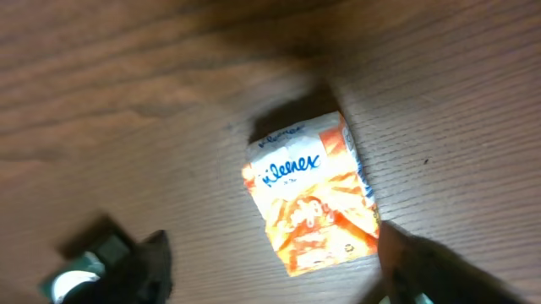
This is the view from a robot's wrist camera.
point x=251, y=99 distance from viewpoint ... 14.4 cm.
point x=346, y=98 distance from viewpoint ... 13.8 cm.
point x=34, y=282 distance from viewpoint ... 21.8 cm.
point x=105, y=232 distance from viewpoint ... 19.0 cm.
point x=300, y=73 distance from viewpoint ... 13.6 cm.
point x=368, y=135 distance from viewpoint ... 14.3 cm.
